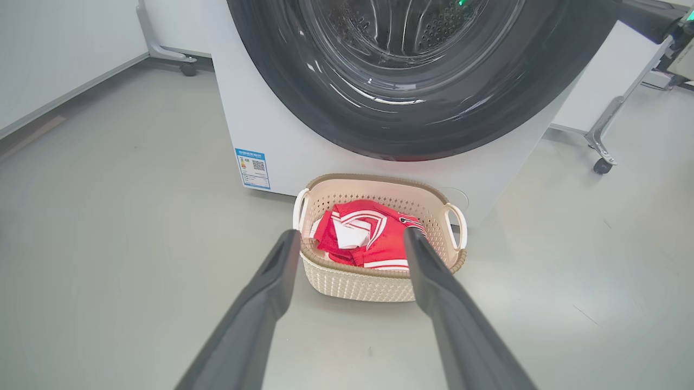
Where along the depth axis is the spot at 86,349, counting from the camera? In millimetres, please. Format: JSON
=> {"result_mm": 347}
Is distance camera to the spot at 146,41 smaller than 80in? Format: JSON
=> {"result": true}
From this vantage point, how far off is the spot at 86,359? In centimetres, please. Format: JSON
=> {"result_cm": 33.9}
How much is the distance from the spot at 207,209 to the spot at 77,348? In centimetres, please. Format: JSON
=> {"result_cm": 29.2}
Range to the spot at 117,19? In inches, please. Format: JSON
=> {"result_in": 32.3}
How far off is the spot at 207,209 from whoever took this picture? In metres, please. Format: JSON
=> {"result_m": 0.548}
